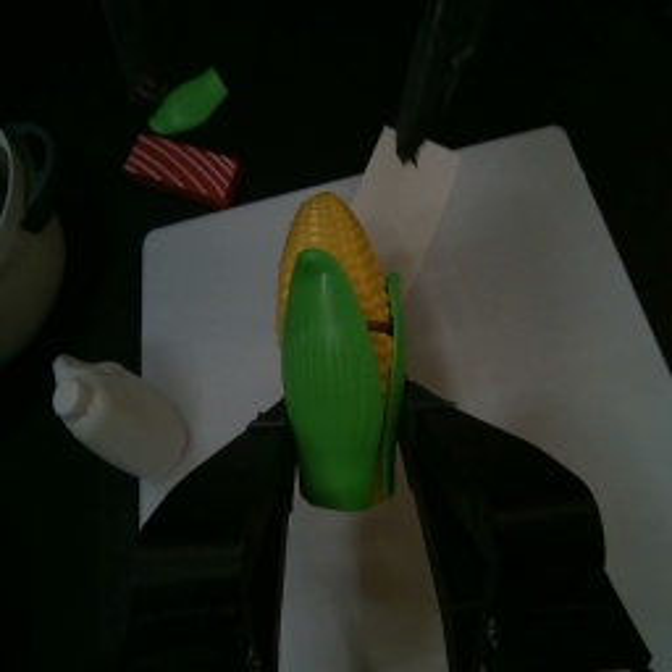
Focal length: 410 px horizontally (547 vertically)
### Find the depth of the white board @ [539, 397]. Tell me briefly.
The depth is 20.6 cm.

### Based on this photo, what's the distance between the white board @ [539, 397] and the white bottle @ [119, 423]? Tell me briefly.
Around 19.4 cm, point to point.

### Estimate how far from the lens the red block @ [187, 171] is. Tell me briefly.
25.9 cm or so.

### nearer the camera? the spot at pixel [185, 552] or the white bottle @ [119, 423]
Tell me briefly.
The nearer one is the spot at pixel [185, 552].

